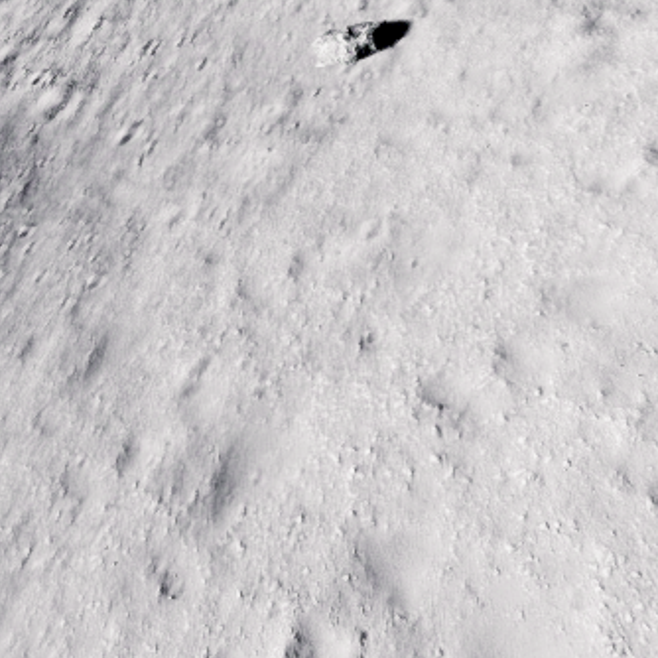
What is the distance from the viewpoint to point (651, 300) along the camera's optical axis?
8143mm

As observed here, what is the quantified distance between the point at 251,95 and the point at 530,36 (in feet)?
21.8

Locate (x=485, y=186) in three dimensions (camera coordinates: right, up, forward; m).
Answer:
(2.64, 2.45, 10.48)

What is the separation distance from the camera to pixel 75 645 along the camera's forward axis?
8.72m

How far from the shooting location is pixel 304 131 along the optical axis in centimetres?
1337

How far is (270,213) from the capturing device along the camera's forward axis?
12195mm

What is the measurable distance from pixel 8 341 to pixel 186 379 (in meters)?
5.04

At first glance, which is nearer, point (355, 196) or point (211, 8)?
point (355, 196)

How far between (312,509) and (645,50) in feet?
31.3

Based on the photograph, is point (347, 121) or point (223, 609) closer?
point (223, 609)

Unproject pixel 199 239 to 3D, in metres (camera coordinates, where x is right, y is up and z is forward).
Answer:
(-2.63, 1.87, 12.63)

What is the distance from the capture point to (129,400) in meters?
10.8

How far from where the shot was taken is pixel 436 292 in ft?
31.5

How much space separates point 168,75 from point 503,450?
1400 cm

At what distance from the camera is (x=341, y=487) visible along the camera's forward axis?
27.6 ft

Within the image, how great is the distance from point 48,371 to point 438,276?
25.0 feet

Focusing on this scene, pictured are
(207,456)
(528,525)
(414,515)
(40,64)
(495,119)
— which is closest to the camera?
(528,525)

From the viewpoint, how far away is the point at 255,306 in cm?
1095

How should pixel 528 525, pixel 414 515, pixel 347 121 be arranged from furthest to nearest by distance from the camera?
pixel 347 121, pixel 414 515, pixel 528 525

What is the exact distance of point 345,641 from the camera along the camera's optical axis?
7.38m

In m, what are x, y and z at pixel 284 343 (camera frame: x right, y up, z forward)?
(-0.72, -0.18, 10.22)

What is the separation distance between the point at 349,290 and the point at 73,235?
25.2 ft

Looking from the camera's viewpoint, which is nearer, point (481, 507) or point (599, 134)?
point (481, 507)
